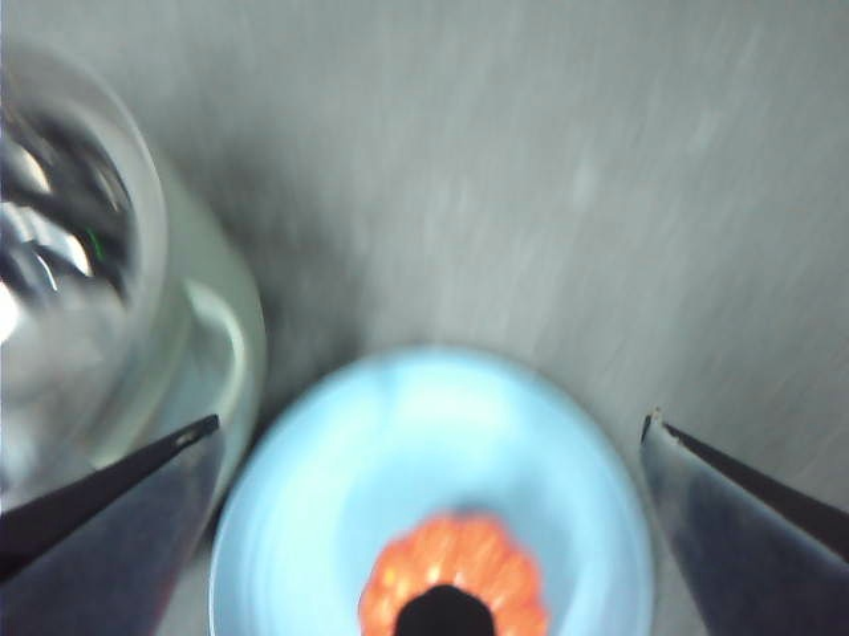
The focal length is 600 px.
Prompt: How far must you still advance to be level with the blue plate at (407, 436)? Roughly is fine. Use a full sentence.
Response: Only counting the approach direction, the blue plate is forward of the fingertip plane by 0.16 m.

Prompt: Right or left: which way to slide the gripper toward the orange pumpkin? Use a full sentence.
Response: Relative to my fingers, the orange pumpkin is on my right.

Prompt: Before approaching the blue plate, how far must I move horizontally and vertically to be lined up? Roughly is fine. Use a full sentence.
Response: The sideways and vertical offset from the gripper's axis to the blue plate is 0.01 m to the left and 0.10 m down.

